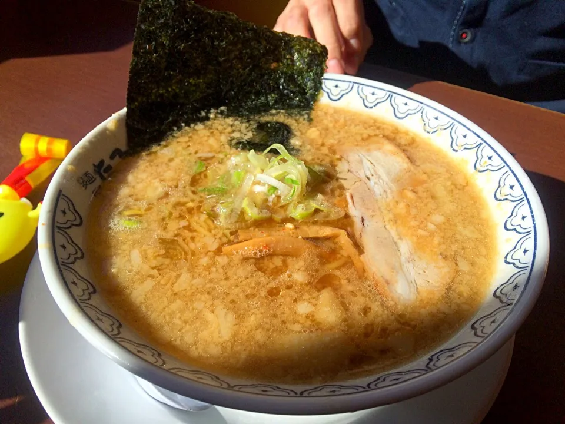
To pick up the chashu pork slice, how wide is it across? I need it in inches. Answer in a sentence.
Width-wise, the chashu pork slice comes in at 1.5 inches.
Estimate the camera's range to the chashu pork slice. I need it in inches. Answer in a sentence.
The camera's distance to the chashu pork slice comes out to 11.1 inches.
